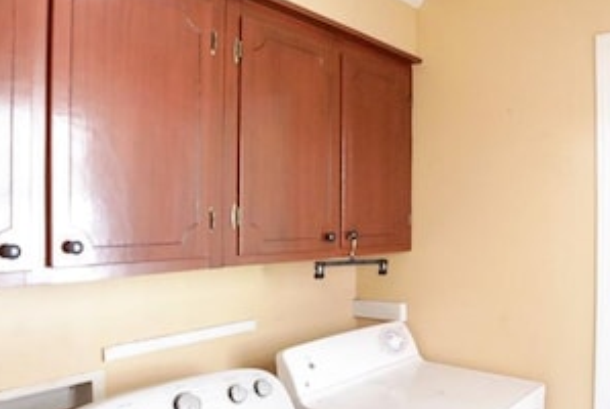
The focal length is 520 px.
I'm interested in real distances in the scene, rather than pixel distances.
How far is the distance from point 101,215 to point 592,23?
5.87 ft

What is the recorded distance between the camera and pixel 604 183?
1.79 meters

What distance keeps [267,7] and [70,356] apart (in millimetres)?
1213

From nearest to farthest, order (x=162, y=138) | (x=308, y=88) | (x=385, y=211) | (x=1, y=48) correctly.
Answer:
1. (x=1, y=48)
2. (x=162, y=138)
3. (x=308, y=88)
4. (x=385, y=211)

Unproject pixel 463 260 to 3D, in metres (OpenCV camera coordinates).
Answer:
(0.70, 0.25, 2.18)

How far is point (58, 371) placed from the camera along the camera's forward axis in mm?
1566

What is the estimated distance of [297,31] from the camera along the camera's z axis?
5.98 feet

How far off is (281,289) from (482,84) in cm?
120

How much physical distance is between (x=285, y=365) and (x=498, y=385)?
0.82 m

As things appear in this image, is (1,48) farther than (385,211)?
No

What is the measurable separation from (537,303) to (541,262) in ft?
0.54

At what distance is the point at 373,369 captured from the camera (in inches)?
80.8

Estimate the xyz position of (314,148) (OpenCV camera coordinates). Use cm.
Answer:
(5, -19, 185)

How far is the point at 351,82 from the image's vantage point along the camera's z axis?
2.04 metres

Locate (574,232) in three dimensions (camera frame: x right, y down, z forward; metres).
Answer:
(1.04, 0.11, 1.86)

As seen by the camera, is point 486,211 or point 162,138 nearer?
point 162,138

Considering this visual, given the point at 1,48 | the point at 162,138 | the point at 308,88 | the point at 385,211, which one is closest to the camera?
the point at 1,48

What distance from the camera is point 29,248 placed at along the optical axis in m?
1.23

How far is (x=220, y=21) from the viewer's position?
1.61m

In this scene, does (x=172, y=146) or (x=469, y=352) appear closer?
(x=172, y=146)

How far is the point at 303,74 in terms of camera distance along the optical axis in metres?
1.83

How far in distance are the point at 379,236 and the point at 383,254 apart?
0.17 metres

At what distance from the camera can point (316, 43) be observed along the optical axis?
1.89 meters
